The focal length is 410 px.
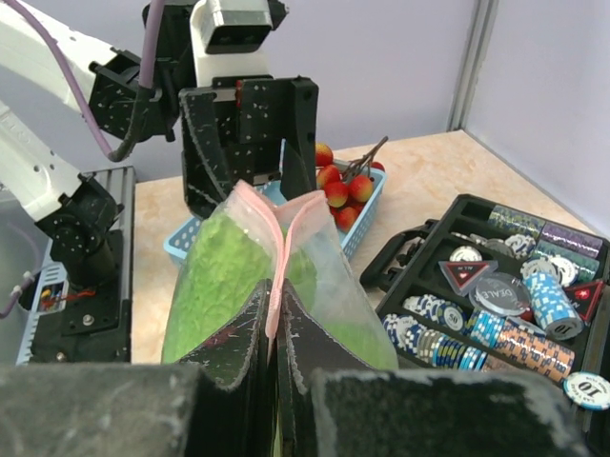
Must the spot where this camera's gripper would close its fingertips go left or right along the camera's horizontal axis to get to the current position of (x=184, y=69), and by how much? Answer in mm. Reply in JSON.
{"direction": "left", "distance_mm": 93}

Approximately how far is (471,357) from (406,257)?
0.178 m

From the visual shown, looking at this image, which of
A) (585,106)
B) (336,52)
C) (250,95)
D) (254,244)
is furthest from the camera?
(336,52)

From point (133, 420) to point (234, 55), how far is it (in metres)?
0.316

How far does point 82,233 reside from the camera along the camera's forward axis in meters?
0.484

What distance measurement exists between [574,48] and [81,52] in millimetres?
715

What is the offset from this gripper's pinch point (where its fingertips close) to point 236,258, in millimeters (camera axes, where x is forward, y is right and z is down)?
(25, -18, -9)

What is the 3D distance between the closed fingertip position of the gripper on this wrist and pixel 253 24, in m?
0.200

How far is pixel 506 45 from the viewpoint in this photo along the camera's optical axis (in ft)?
2.638

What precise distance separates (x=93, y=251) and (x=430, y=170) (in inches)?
23.76

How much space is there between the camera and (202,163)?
308 millimetres

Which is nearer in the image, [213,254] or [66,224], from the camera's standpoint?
[213,254]

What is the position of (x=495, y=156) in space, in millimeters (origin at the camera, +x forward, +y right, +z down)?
(845, 382, -145)

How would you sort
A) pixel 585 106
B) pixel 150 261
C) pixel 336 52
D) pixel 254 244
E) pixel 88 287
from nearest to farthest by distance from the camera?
1. pixel 254 244
2. pixel 88 287
3. pixel 150 261
4. pixel 585 106
5. pixel 336 52

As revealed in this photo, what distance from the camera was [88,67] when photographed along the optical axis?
0.354 m

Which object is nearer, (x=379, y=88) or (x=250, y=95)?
(x=250, y=95)

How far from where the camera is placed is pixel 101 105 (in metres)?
0.369

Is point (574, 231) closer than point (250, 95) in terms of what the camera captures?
No

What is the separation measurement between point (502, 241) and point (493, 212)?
0.148ft

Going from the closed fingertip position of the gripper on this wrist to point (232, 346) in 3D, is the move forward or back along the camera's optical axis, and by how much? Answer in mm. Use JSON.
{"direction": "back", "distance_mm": 62}

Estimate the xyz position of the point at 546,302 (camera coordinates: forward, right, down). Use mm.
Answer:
(458, 263, 81)

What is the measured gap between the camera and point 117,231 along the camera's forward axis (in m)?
0.646

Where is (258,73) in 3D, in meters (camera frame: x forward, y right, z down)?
(0.325, -0.037, -0.123)

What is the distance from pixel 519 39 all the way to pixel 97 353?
866mm

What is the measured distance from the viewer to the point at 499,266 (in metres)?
0.530

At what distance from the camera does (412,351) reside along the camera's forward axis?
43.5 centimetres

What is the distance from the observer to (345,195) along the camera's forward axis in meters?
0.625
